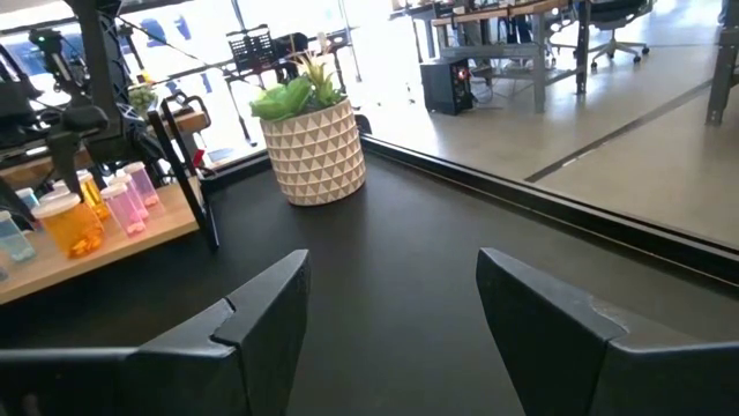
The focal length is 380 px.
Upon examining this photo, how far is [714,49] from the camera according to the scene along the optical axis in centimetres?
324.4

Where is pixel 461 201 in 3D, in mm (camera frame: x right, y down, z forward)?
(113, -6, 450)

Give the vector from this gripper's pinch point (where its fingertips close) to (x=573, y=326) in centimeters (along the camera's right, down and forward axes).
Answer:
(2.6, 0.3, -4.4)

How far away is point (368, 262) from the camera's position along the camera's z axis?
0.381 meters

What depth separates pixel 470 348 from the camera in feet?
0.863

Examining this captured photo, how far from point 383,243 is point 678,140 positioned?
2407 mm

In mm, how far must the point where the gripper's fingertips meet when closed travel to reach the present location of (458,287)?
229

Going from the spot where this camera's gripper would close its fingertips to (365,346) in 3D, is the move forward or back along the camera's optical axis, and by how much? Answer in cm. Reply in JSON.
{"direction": "forward", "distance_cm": 17.7}

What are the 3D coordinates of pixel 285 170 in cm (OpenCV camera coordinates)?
(-11.0, -4.8, 50.7)

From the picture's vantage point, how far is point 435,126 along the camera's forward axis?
10.574 ft

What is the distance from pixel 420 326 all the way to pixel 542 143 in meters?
2.457

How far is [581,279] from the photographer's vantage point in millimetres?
298

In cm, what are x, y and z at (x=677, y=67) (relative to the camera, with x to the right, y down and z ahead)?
(259.0, -115.6, 309.6)

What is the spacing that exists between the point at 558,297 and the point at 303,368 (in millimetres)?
246

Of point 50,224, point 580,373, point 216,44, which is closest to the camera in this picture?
point 580,373

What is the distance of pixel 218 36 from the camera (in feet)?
11.109

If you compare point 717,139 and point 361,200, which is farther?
point 717,139

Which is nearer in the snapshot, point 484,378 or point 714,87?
point 484,378

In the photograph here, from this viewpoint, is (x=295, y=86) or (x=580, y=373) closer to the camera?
(x=580, y=373)

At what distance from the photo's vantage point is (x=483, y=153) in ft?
8.252

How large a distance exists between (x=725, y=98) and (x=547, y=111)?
3.414 feet

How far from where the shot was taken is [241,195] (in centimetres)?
63.2

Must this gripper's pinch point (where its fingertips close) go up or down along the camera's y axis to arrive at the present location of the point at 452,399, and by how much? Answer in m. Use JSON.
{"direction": "down", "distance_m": 0.101}

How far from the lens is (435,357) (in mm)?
262

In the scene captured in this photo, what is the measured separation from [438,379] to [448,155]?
2497mm

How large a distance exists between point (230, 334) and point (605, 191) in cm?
210.2

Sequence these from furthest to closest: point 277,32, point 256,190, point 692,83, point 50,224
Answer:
point 277,32 > point 692,83 > point 256,190 > point 50,224
